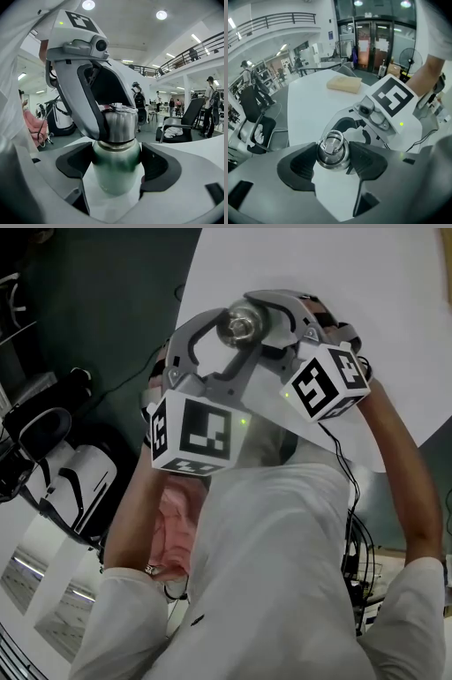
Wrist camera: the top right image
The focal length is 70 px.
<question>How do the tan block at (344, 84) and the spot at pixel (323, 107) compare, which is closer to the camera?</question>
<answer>The spot at pixel (323, 107).</answer>
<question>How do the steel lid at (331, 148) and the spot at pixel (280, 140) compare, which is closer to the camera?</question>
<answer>The steel lid at (331, 148).</answer>
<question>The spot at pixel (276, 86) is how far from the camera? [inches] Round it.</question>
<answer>About 101 inches.</answer>
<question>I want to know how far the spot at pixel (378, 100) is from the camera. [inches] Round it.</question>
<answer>About 4 inches.</answer>
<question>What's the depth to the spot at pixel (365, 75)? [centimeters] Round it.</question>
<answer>About 308 centimeters.</answer>
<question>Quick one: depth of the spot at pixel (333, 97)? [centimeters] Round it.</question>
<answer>About 46 centimeters.</answer>
